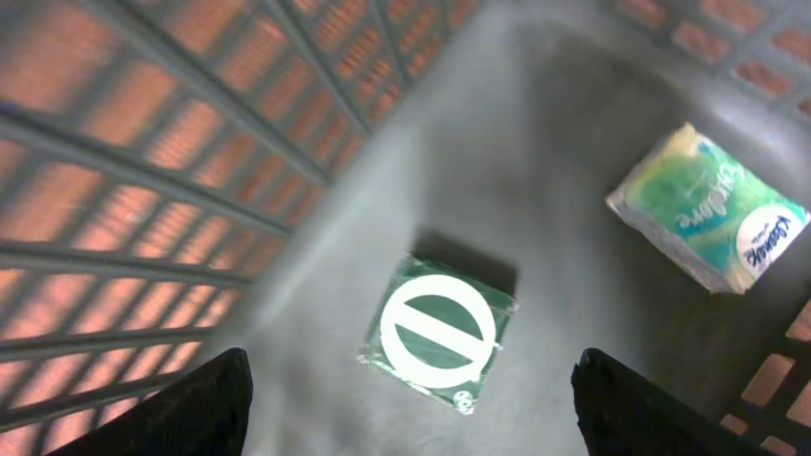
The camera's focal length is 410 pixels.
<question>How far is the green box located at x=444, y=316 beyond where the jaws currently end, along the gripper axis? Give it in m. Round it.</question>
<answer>Approximately 0.10 metres</answer>
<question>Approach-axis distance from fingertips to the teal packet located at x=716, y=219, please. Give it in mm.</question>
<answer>Approximately 104 millimetres</answer>
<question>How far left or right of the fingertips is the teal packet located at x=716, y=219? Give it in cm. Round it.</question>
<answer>15 centimetres right</answer>
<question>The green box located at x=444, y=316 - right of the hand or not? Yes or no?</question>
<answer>Yes</answer>
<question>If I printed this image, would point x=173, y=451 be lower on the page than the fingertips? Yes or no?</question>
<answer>Yes</answer>
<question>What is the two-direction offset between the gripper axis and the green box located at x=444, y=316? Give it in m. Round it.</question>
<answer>0.02 metres right, then 0.06 metres down</answer>
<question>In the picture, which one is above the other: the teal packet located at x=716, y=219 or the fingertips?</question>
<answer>The teal packet located at x=716, y=219</answer>
